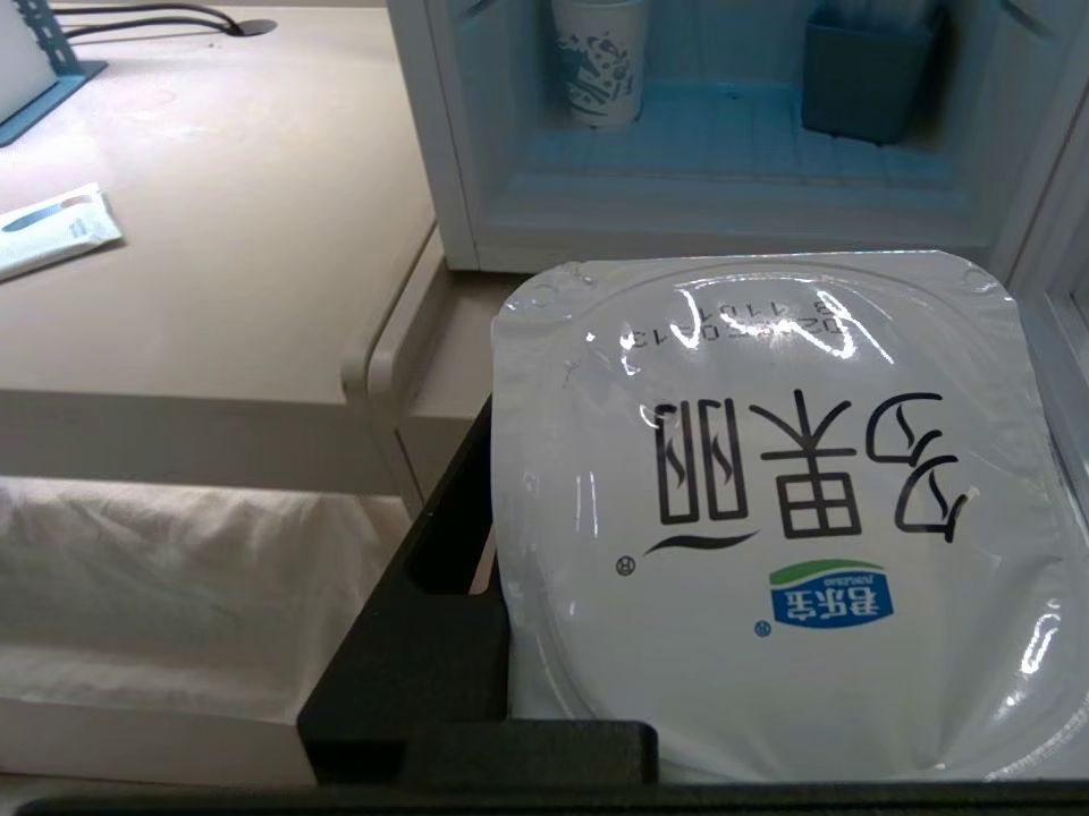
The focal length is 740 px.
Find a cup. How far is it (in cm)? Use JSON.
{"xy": [596, 69], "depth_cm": 52.4}
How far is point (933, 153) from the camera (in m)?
0.511
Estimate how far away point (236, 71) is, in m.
0.777
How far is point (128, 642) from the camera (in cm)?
83.6
